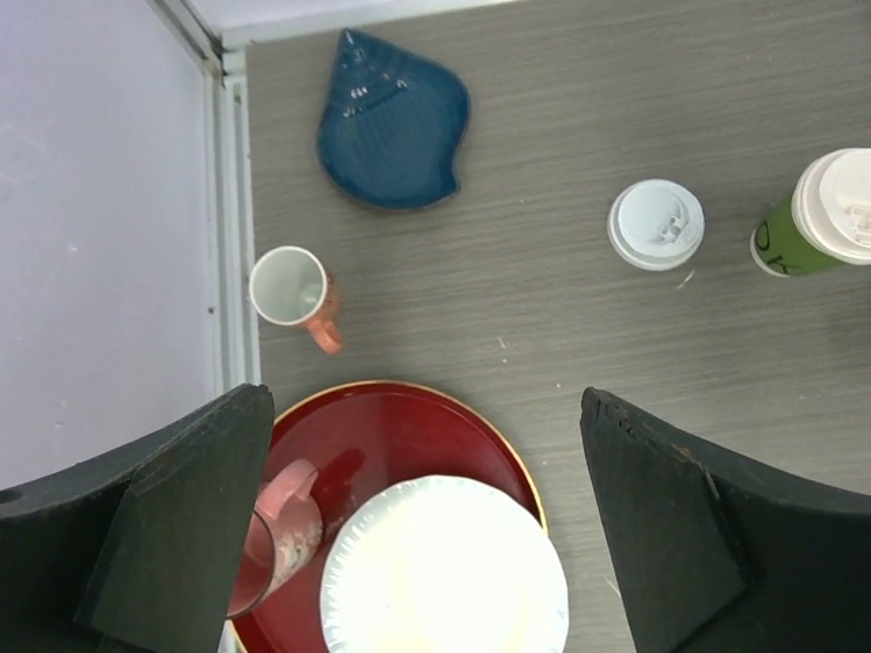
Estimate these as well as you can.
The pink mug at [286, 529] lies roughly 33 centimeters from the fingertips.
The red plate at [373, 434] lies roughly 38 centimeters from the fingertips.
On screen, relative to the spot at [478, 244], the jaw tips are lower.
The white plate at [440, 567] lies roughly 38 centimeters from the fingertips.
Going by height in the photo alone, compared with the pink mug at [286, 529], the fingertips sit higher.
